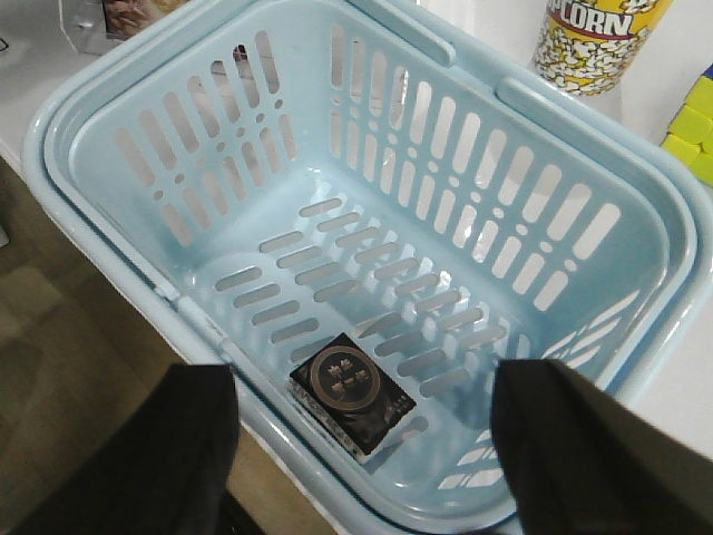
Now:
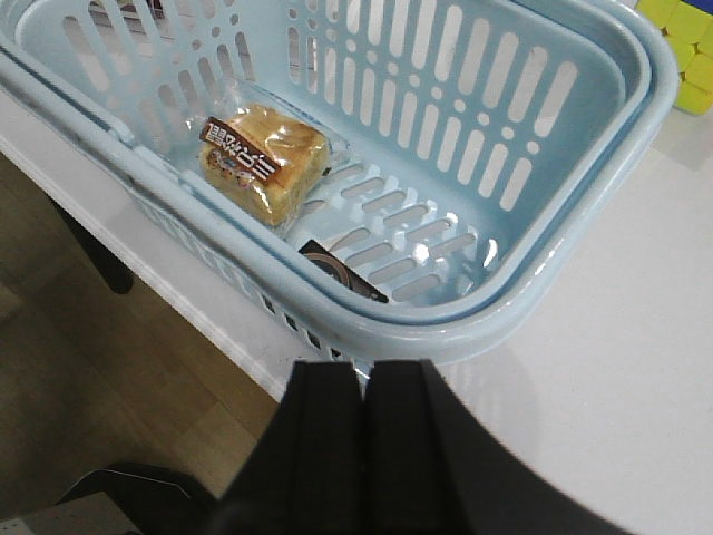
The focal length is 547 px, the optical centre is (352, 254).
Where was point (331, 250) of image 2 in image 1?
[362, 336]
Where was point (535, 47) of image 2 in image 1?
[578, 183]
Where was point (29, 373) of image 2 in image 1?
[67, 368]
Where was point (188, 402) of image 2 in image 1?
hidden
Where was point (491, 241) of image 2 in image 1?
[523, 337]
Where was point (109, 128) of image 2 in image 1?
[155, 286]
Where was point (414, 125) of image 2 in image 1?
[452, 217]
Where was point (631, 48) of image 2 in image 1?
[677, 208]
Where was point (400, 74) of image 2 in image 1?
[440, 173]
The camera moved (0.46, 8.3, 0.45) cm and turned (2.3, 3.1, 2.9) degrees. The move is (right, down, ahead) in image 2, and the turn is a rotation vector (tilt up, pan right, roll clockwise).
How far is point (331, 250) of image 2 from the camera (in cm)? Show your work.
Same point in image 1: (362, 336)
Lens distortion: small
Without the rotation = (362, 336) rotated by (-2.3, -3.1, -2.9) degrees = (337, 359)
Shift in y = 359 - 250 = 109 px
Pixels from centre = 359 - 254 = 105 px
Depth = (focal length * move down - pixels from centre * move ahead) / shift = (547 * 8.3 - 105 * 0.45) / 109 = (4540.1 - 47.25) / 109 = 4492.85 / 109 = 41.2 cm
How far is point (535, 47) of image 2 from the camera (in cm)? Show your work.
Same point in image 1: (578, 183)
Lens distortion: small
Without the rotation = (578, 183) rotated by (-2.3, -3.1, -2.9) degrees = (540, 196)
Shift in y = 196 - 47 = 149 px
Pixels from centre = 196 - 254 = -58 px
Depth = (focal length * move down - pixels from centre * move ahead) / shift = (547 * 8.3 - (-58) * 0.45) / 149 = (4540.1 - (-26.1)) / 149 = 4566.2 / 149 = 30.6 cm
